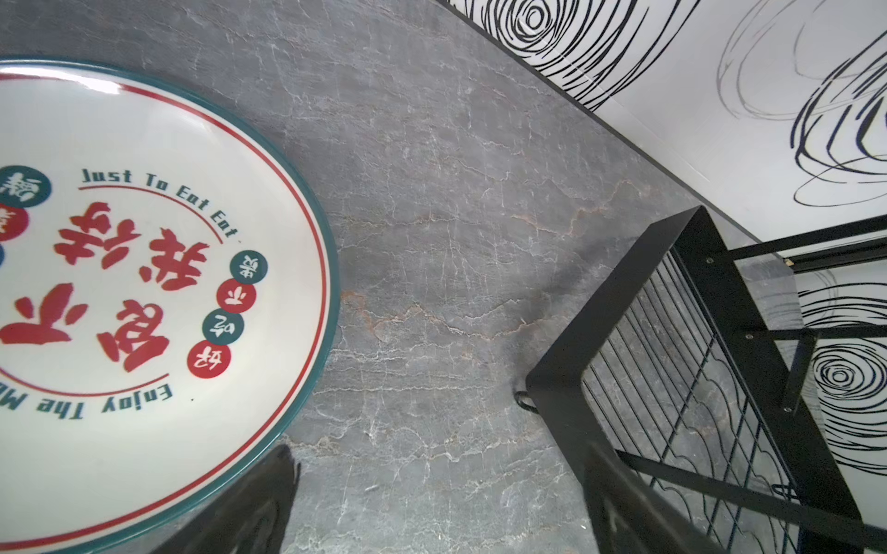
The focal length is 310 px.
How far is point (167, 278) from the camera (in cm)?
16.1
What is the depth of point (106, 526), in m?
0.12
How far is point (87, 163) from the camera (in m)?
0.15
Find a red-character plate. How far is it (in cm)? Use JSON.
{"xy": [171, 285], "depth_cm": 16.1}
